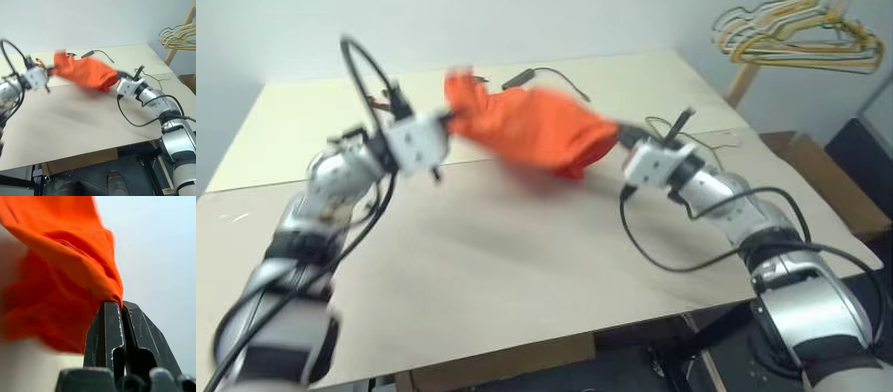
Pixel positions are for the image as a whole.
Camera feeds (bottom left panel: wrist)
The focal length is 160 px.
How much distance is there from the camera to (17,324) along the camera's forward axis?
6.43 inches

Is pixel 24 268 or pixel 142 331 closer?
pixel 142 331

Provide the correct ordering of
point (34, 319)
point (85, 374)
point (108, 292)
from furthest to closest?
point (34, 319), point (108, 292), point (85, 374)

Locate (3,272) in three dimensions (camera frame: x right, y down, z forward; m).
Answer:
(-0.098, -0.023, 0.172)

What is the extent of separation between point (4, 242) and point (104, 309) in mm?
154

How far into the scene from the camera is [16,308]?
0.17 metres

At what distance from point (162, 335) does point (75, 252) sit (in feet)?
0.20

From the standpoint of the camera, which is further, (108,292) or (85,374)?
(108,292)

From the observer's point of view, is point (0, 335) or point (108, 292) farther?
point (0, 335)

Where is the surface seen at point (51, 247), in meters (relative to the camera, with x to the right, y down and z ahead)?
(-0.027, -0.027, 0.094)

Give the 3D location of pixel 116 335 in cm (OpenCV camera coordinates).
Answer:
(0.7, 1.6, 6.1)

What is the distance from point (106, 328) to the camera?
6.3cm

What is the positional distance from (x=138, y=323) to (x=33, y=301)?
0.13m

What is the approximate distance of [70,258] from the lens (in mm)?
91

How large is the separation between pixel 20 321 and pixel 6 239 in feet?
0.29

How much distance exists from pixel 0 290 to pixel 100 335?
0.15m

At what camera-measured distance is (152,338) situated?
0.200 feet

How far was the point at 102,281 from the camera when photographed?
0.09 m

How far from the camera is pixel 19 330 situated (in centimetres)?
16.5

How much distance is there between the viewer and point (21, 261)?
6.84 inches

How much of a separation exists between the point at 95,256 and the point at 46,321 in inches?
3.64

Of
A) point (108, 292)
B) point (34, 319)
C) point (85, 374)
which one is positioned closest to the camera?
point (85, 374)

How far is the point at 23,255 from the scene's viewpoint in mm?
173
